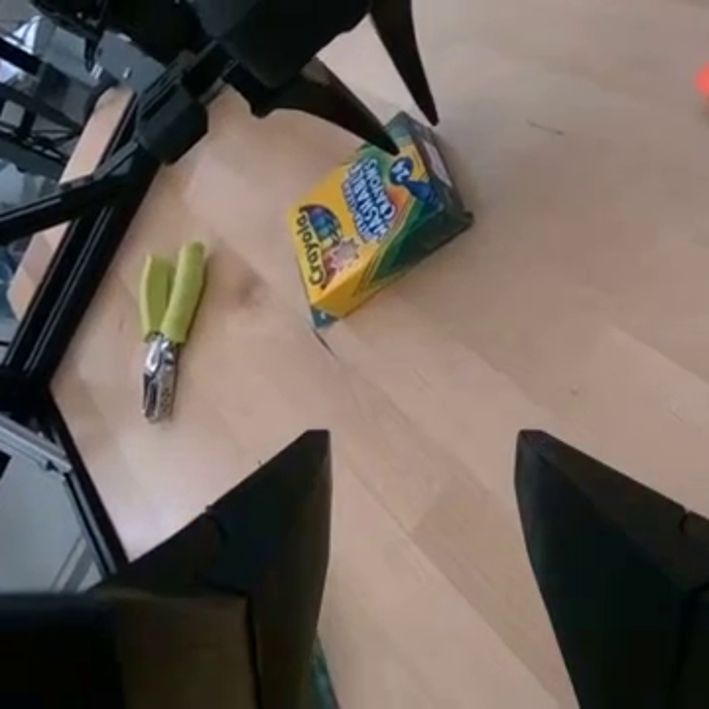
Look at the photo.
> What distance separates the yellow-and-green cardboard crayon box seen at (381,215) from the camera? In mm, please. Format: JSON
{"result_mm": 348}
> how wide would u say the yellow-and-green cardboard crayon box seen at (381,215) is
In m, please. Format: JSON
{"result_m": 0.102}
